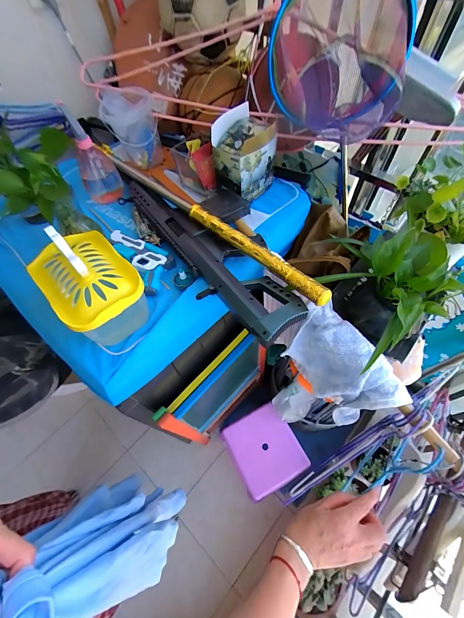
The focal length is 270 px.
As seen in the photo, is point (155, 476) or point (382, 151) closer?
point (382, 151)

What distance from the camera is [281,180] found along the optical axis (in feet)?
2.196

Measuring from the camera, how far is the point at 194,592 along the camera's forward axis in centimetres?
91.6

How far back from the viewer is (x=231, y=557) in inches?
37.69

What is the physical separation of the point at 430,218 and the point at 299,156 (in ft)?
1.669

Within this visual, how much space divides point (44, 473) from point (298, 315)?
1.315m

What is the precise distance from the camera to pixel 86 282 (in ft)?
1.241

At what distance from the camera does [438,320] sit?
33.29 inches

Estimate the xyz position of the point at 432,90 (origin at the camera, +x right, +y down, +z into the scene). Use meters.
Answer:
(0.368, -0.401, 0.494)

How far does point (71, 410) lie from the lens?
4.096ft

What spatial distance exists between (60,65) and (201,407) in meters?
1.064

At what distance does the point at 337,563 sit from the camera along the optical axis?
367 mm

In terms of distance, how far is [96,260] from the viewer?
416 mm

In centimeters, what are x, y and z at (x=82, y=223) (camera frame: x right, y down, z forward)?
(-29.9, -17.1, 53.9)

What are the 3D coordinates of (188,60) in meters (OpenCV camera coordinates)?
(-0.107, -0.610, 0.659)

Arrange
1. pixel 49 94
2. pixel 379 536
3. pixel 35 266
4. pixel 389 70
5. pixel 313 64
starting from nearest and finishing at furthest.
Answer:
1. pixel 379 536
2. pixel 35 266
3. pixel 389 70
4. pixel 313 64
5. pixel 49 94

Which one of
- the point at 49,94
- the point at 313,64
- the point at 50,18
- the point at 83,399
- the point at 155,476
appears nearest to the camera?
the point at 313,64

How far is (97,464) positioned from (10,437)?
0.391m

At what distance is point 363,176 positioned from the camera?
0.767 meters

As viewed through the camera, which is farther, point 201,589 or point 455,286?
point 201,589

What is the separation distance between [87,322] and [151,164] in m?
0.545

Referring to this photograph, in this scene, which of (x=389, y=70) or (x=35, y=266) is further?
(x=389, y=70)

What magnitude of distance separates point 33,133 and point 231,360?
2.499 feet
